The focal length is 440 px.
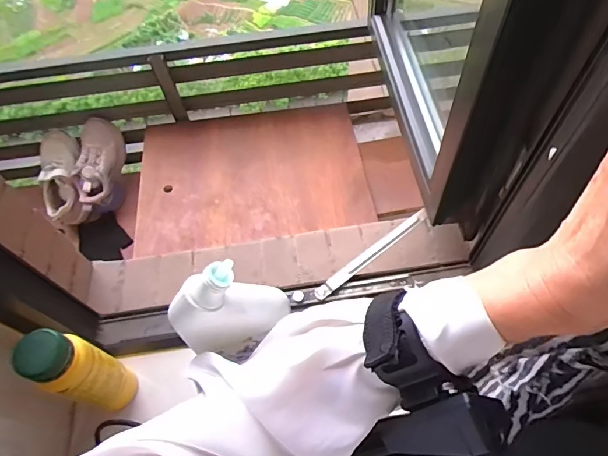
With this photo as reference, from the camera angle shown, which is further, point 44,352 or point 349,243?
point 349,243

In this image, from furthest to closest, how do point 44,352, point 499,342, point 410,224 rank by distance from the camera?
point 410,224 > point 44,352 > point 499,342

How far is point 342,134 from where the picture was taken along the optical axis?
973mm

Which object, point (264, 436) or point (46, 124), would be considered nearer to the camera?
point (264, 436)

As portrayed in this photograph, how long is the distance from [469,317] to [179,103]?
0.894 metres

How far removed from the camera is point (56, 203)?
0.928 m

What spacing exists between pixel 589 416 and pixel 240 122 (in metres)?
0.893

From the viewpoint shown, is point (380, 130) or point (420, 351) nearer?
point (420, 351)

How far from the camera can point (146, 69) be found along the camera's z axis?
867 mm

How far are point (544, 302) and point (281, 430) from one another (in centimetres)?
17.0

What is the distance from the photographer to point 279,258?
24.74 inches

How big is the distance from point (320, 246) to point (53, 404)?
0.365 metres

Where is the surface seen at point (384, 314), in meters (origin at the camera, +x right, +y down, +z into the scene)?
(0.049, 0.052, 0.263)

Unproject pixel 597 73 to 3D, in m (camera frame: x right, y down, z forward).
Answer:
(0.197, -0.104, 0.288)

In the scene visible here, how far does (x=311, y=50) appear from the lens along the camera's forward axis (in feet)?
3.817

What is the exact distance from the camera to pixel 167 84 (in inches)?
36.43

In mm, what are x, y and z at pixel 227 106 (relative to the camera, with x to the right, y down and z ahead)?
(-180, -287, 1024)

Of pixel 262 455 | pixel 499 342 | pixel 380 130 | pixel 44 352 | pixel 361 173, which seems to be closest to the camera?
pixel 499 342

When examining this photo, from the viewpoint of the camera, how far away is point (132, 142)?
104.4 cm

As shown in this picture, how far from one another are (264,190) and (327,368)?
25.00 inches

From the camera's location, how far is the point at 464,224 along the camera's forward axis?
57.1cm

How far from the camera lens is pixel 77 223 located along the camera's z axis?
0.982 meters

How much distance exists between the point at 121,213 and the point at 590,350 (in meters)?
0.987
